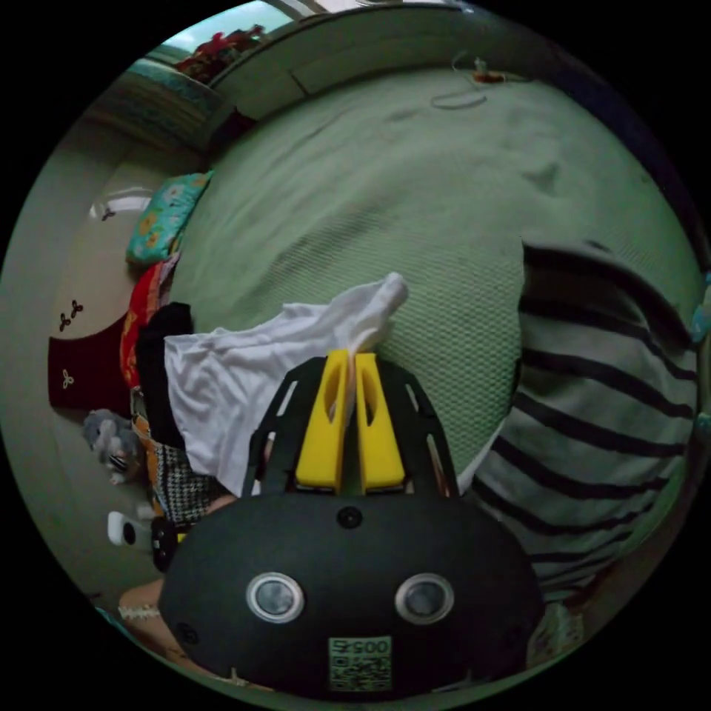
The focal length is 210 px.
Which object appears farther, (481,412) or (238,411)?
(238,411)

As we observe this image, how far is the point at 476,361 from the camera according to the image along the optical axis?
0.214 metres

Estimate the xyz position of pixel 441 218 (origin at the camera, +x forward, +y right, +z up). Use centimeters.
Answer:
(24.3, 12.0, 20.4)

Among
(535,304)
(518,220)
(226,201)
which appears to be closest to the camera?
(535,304)

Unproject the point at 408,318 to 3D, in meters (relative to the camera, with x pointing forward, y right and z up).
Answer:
(0.256, 0.064, 0.054)

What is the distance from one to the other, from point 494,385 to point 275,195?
0.618m

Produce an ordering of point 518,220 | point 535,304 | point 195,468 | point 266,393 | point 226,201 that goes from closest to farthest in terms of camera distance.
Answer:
point 535,304
point 518,220
point 266,393
point 195,468
point 226,201

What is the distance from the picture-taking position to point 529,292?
11.8 cm

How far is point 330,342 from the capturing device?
274 millimetres

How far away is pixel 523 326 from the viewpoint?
0.434 ft

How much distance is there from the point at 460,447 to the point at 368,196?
1.342 feet

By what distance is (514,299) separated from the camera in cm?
19.8

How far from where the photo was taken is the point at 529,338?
0.128 meters

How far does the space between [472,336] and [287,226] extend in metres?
0.407

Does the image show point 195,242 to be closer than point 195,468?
No

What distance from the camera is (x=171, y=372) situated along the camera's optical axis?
1.373ft

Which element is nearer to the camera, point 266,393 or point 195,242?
point 266,393

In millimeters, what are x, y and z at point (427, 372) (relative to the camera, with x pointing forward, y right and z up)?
(240, 83, -14)

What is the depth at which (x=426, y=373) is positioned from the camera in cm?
24.0

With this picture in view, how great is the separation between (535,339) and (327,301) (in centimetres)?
27.5

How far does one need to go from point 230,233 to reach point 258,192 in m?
0.147

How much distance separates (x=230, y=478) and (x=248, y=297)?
1.392 feet

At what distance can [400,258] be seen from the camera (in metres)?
0.267
